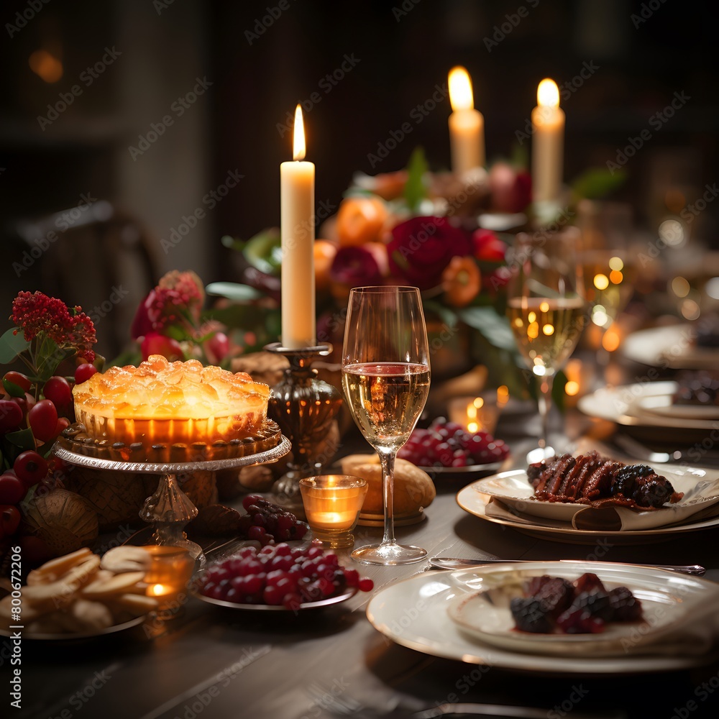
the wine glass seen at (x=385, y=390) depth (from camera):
1128 millimetres
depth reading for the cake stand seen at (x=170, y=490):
1134 millimetres
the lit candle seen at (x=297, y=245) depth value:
1285 millimetres
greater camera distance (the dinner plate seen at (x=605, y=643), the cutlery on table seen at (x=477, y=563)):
The cutlery on table
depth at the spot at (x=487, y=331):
1662 millimetres
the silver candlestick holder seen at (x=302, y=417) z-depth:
1291 millimetres
